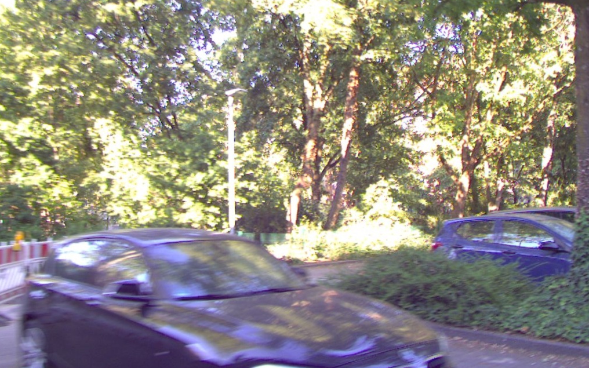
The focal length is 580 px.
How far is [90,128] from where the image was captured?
1617 cm

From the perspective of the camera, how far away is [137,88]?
54.8 feet

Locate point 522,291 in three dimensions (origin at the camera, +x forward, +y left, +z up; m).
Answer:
(8.28, -3.12, -1.44)

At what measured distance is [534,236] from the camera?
10.9m

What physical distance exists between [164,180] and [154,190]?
136 centimetres

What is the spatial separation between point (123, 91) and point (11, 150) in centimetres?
434

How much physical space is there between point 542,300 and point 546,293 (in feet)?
0.51

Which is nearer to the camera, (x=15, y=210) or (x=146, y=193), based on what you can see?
(x=15, y=210)

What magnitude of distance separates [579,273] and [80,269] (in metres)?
5.93

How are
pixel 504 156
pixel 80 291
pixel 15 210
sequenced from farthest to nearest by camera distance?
pixel 504 156, pixel 15 210, pixel 80 291

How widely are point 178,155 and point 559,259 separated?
36.3 feet

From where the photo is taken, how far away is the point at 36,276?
17.2 feet

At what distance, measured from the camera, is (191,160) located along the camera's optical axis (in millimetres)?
15926

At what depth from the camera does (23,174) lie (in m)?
13.2

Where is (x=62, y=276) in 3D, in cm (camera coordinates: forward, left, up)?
(492, 208, -79)

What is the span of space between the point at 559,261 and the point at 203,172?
8752 mm

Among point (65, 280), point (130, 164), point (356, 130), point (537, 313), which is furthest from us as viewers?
point (356, 130)

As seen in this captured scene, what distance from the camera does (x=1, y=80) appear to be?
45.9 ft

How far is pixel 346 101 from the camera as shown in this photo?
2173 centimetres

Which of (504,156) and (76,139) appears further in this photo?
(504,156)

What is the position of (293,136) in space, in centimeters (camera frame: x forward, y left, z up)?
(2566, 10, 200)

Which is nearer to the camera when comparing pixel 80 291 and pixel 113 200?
pixel 80 291

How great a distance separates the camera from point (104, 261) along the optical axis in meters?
4.45
